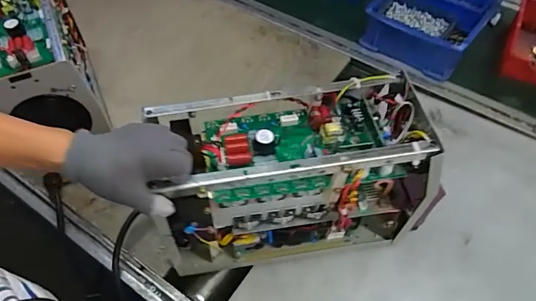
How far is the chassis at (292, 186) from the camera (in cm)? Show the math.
Opposite edges: (160, 190), (443, 150)
Actual span ≈ 40.1 cm
Span in the image = √((443 - 160)² + (190 - 150)²) = 286 px
Focal length ≈ 390 px
Distance = focal length × actual span / span in the image = 390 × 40.1 / 286 = 54.7 cm
